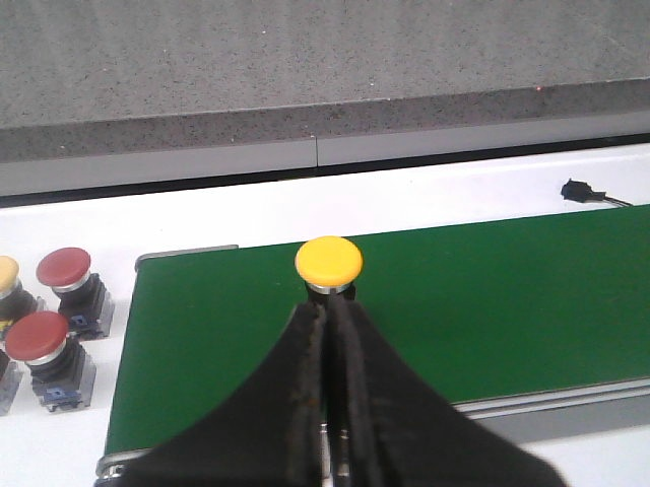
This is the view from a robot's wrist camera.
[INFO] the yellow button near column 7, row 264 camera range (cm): 38
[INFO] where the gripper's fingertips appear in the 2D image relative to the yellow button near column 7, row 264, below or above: below
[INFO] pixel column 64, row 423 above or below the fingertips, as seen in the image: below
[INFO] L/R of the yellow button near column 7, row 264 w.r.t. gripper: left
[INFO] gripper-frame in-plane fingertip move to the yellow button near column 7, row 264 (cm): 24 to the left, 9 down
